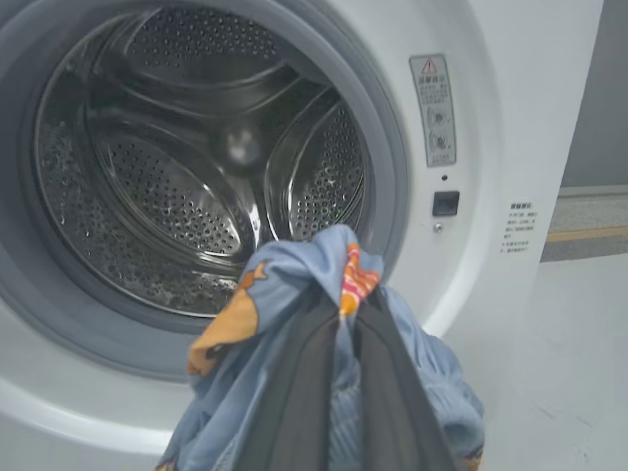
**How far from the camera would you say the steel drum at column 195, row 160 is, in centimeters? Round it. Reply in plain English.**
Around 57 centimetres.

**How far from the camera would you say the spot at column 553, row 101 is, in centimeters? Round it. Reply in plain English.**
Around 23 centimetres.

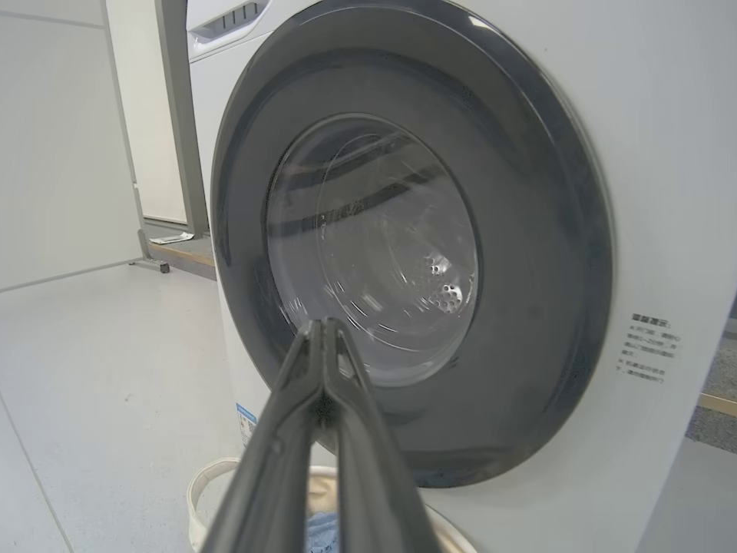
**How far from the camera would you say the washing machine door at column 526, row 253 is, in centimeters? Round it. Reply in plain English.**
Around 29 centimetres.

**How far from the camera would you say the spot at column 54, row 406 is, in centimeters? Round it. Reply in plain English.**
Around 89 centimetres.

